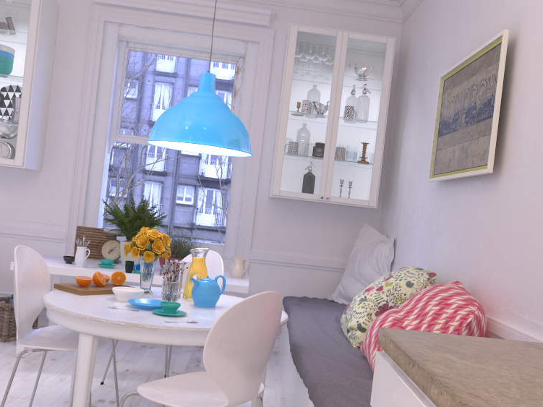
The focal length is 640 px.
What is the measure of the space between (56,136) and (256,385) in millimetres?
3536

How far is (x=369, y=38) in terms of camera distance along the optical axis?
4873 mm

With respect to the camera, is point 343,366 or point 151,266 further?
point 151,266

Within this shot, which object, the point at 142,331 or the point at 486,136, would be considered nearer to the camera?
the point at 142,331

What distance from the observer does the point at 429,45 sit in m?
4.32

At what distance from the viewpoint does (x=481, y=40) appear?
10.7ft

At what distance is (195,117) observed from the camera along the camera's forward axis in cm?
325

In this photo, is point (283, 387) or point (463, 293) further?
point (283, 387)

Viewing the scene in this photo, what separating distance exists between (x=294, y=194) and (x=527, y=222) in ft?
8.32

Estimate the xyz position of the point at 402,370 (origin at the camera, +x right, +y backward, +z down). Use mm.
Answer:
(311, -1496, 397)

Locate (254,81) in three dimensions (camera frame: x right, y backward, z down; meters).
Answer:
(-0.13, -5.28, -0.99)

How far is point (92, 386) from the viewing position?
375 cm

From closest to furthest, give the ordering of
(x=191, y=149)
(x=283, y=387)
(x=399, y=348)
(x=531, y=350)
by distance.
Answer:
(x=399, y=348), (x=531, y=350), (x=191, y=149), (x=283, y=387)

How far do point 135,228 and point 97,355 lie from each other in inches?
35.9

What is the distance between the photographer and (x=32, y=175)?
5180 millimetres

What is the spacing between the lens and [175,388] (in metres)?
2.36

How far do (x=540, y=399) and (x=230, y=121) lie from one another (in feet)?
8.01

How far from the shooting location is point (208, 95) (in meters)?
3.40

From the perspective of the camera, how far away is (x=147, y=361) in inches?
175

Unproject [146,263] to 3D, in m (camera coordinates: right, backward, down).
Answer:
(-0.63, -3.30, 0.31)

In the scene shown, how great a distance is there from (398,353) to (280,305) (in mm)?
916

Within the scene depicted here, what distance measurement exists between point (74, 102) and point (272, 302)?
11.5 ft

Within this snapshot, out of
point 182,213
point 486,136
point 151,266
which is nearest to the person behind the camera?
point 486,136
